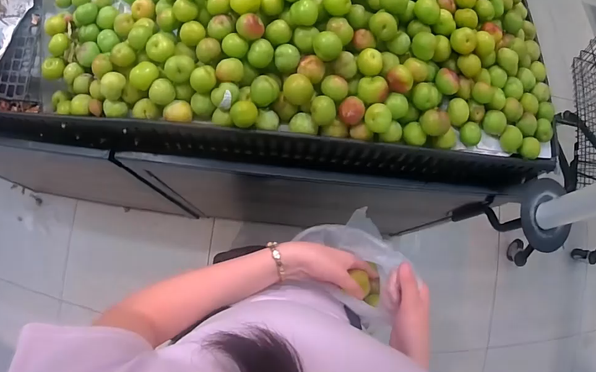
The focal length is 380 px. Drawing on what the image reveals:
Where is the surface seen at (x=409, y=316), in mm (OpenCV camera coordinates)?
(125, 144, 390)

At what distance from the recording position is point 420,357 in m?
0.379

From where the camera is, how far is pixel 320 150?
1.892ft

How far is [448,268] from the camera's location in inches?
52.77

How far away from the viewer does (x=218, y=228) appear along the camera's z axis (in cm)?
136.5

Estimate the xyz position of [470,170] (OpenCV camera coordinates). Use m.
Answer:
(0.298, -0.019, 0.608)

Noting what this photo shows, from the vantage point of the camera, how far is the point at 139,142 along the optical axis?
57.8cm

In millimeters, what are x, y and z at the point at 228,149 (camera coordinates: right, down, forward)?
(-112, -59, 604)

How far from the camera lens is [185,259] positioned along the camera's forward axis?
1362 mm

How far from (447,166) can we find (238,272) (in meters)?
0.379

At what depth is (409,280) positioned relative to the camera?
0.408m

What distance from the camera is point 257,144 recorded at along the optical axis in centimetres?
56.9

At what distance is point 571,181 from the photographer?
1027mm
